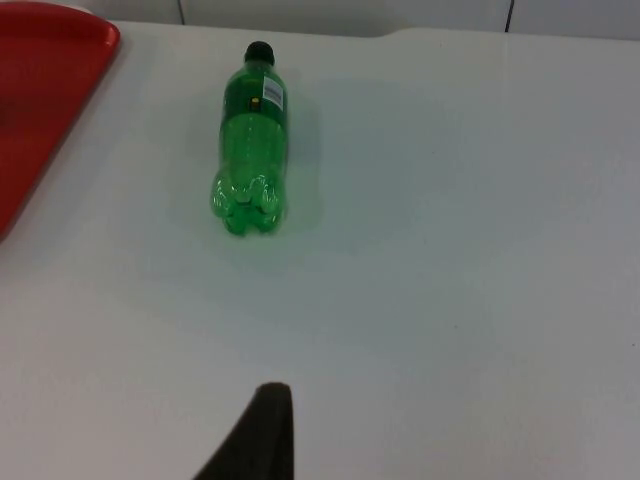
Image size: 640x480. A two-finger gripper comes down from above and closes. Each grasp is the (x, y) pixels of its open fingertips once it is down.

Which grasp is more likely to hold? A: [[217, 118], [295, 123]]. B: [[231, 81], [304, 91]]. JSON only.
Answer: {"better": "A", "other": "off_balance"}

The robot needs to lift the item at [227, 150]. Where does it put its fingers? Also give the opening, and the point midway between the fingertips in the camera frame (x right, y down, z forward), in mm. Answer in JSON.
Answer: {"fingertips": [[210, 144], [298, 142]], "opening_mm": 80, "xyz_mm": [-59, -104, 555]}

